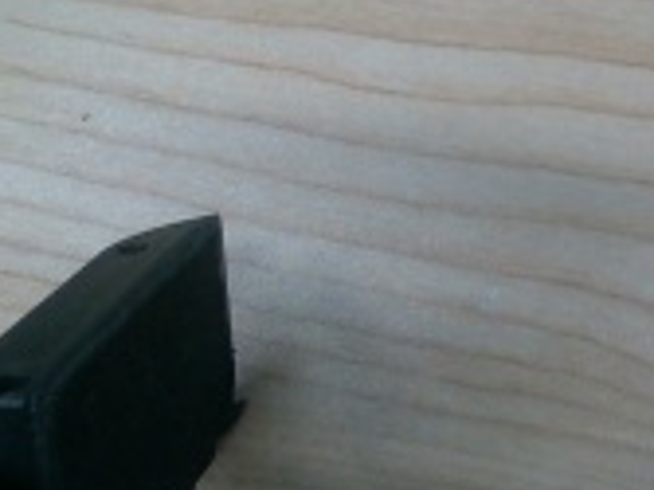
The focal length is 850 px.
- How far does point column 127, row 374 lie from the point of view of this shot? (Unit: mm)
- approximately 74 millimetres
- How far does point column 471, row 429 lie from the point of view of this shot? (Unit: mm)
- approximately 98 millimetres
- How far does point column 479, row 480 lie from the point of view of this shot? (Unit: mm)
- approximately 95 millimetres
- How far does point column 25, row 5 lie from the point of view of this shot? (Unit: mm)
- approximately 140 millimetres
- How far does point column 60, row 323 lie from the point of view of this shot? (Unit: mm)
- approximately 73 millimetres
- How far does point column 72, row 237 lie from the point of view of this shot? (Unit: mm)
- approximately 119 millimetres
